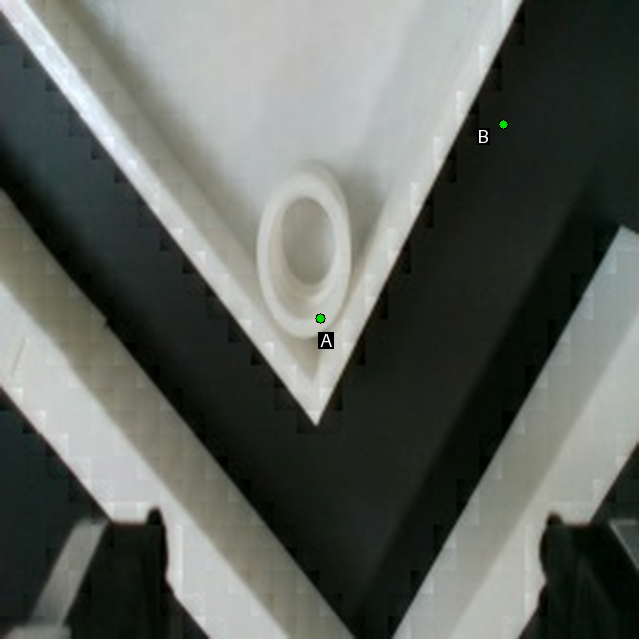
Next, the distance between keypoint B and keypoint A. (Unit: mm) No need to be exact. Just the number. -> 81
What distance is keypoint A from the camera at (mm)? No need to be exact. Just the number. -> 166
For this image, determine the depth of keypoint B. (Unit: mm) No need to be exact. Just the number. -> 172
